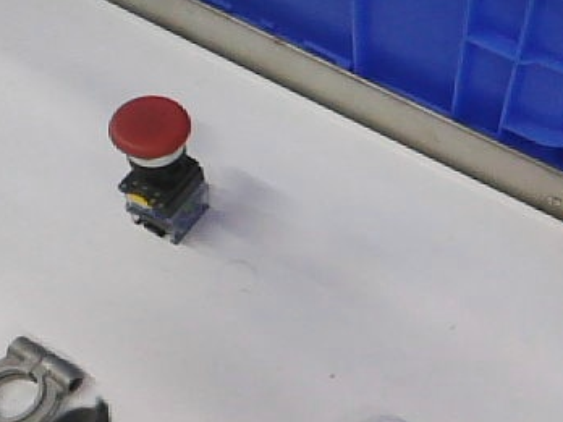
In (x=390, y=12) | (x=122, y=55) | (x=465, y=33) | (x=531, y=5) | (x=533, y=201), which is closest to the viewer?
(x=531, y=5)

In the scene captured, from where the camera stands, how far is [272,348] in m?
0.403

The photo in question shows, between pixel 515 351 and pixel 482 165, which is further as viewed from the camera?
pixel 482 165

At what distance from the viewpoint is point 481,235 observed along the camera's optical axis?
44.1 centimetres

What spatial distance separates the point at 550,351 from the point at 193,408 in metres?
0.182

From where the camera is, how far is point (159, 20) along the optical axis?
541mm

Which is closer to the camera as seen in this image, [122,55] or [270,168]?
[270,168]

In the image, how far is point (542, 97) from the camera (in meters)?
0.400

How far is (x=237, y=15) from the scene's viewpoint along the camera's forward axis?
50.6 centimetres

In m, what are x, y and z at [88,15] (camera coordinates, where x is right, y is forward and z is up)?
(-0.128, 0.553, 0.130)

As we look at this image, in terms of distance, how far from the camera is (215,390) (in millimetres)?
390

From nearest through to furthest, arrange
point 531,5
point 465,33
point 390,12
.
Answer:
1. point 531,5
2. point 465,33
3. point 390,12

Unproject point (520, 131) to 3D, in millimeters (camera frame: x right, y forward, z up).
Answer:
(128, 422, 43)

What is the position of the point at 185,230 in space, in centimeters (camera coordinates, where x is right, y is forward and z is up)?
(-5.2, 44.3, -1.1)

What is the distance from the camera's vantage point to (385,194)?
45.9 cm

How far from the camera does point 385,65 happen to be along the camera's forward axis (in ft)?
1.501

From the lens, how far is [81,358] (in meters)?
0.402

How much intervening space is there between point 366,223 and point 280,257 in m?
0.053

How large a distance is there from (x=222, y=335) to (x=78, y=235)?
0.102 meters

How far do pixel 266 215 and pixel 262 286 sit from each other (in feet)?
0.154

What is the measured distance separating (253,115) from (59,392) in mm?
203

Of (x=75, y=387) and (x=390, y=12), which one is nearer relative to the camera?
(x=75, y=387)
